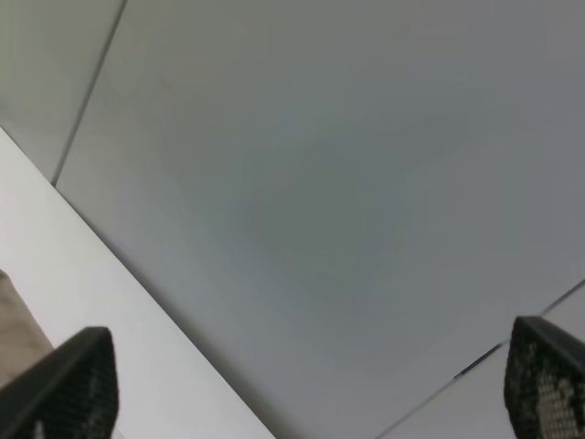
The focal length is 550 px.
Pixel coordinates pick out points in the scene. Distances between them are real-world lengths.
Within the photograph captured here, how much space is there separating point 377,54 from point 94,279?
0.332 m

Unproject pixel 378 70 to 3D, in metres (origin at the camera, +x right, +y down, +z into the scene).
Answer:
(0.057, -0.099, 0.360)

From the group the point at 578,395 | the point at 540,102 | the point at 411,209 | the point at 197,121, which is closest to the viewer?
the point at 578,395

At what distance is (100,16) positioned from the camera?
490mm

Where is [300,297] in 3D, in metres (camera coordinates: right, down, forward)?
(0.008, 0.062, 0.461)

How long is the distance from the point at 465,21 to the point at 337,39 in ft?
0.278

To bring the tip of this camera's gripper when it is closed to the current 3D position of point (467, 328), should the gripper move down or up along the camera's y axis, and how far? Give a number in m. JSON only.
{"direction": "down", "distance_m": 0.042}

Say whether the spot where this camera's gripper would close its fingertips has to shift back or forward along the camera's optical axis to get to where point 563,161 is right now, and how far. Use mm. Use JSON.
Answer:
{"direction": "forward", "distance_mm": 197}

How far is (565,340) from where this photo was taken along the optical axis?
104 millimetres

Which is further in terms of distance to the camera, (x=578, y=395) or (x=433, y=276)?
(x=433, y=276)

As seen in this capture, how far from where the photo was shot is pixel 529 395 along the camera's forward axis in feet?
0.363

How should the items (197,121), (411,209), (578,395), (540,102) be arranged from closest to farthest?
(578,395) < (540,102) < (411,209) < (197,121)

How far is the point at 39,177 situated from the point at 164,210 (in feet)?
0.499

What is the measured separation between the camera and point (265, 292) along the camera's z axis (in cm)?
48.2

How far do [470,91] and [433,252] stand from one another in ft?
0.359

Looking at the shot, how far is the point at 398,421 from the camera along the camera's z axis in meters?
0.444

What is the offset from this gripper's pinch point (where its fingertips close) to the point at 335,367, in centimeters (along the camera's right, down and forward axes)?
(3.2, 9.0, 34.4)

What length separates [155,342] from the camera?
0.508 meters

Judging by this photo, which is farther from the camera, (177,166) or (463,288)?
(177,166)

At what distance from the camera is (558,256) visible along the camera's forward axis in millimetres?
334

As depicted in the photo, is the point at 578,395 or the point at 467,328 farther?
the point at 467,328

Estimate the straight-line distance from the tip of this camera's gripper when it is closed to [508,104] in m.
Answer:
0.257

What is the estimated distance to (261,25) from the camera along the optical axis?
0.400 meters

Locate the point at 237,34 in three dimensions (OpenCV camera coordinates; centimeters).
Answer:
(-4.0, -14.1, 41.4)

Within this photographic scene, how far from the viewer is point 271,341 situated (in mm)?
497

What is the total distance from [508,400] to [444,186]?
9.93 inches

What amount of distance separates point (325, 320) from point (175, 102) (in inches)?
8.76
